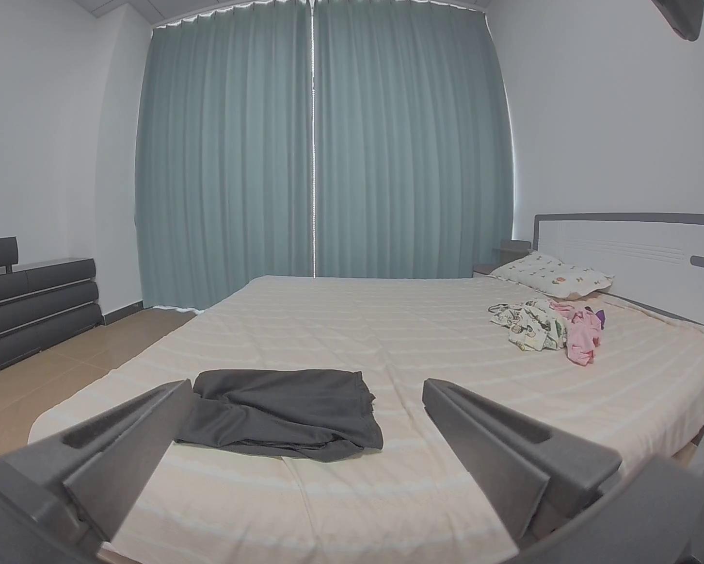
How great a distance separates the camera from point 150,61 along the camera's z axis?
1373mm

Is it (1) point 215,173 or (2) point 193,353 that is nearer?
(2) point 193,353

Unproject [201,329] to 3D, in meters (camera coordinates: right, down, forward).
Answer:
(-0.458, 0.154, 0.685)

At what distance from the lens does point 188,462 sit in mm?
252

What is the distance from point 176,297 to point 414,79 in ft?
9.327

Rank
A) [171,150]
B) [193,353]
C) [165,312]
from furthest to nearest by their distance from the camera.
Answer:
[165,312] → [171,150] → [193,353]

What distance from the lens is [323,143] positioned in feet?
5.739

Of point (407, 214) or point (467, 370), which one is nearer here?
point (467, 370)

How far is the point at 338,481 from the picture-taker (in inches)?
10.87

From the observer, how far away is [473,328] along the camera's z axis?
80.9cm

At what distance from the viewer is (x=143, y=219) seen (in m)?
1.739

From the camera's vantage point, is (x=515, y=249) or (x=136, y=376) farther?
(x=515, y=249)

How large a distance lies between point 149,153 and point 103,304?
138.8 centimetres

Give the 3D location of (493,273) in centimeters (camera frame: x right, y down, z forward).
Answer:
(100.2, -4.4, 170.1)

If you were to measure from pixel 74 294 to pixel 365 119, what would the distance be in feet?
8.403

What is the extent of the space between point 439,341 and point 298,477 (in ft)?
1.804

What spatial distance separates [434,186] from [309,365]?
1.799 m

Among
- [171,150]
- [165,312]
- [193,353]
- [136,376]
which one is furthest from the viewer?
[165,312]

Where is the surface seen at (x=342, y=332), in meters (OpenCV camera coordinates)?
(-0.028, 0.151, 0.755)

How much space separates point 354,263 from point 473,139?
1.444m

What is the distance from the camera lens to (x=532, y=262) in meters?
1.553

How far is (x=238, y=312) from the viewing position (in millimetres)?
868

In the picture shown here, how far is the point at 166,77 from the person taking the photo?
145.2 centimetres
